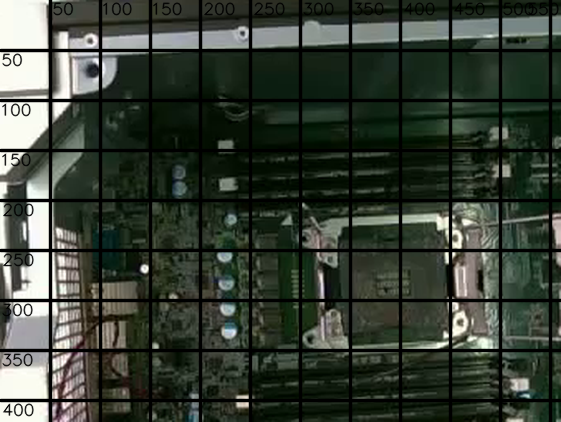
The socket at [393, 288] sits 36.4 centimeters from the camera.
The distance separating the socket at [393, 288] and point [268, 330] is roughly 7.2 centimeters.
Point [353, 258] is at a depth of 36.4 centimeters.
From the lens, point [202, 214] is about 36.3 centimeters away.
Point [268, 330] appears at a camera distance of 35.7 centimeters.
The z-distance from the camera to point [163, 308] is 35.4 centimeters.
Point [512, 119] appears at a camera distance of 38.2 centimeters.
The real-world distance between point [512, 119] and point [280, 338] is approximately 18.0 centimeters.
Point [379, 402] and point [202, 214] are 14.2 centimeters apart.
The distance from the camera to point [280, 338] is 35.5 centimeters.
